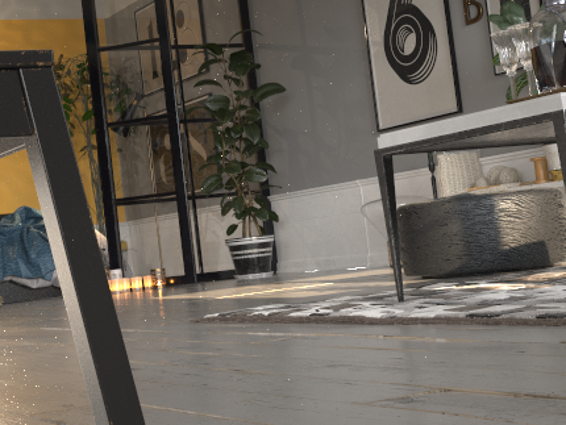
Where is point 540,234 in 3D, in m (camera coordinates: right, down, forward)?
(1.06, 0.09, 5.06)

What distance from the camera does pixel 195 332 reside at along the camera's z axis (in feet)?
11.1

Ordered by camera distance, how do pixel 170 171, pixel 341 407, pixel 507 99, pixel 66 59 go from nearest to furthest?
1. pixel 341 407
2. pixel 507 99
3. pixel 170 171
4. pixel 66 59

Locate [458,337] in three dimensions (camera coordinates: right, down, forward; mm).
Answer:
(350, 252, 2429)

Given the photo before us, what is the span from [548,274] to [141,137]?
465cm

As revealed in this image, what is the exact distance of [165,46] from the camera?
8.24m

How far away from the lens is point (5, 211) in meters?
10.7

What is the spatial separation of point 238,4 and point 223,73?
0.57m

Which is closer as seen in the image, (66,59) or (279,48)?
(279,48)

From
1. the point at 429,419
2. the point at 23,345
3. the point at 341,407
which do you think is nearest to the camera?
the point at 429,419

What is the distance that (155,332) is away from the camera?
354cm

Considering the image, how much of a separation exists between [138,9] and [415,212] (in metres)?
3.80

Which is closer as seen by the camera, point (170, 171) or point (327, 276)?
point (327, 276)

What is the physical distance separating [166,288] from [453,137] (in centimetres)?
501

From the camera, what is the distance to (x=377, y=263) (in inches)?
315

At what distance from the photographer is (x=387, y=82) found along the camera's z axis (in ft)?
25.3

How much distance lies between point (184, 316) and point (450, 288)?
38.2 inches

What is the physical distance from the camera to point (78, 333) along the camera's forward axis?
1.17m

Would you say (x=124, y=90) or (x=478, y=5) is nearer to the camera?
(x=478, y=5)

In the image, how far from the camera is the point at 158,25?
825 cm

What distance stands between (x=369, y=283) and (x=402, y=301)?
2.03 meters

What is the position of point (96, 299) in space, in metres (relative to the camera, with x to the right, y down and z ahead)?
(-0.19, 0.09, 1.17)

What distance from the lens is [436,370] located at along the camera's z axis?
191 cm
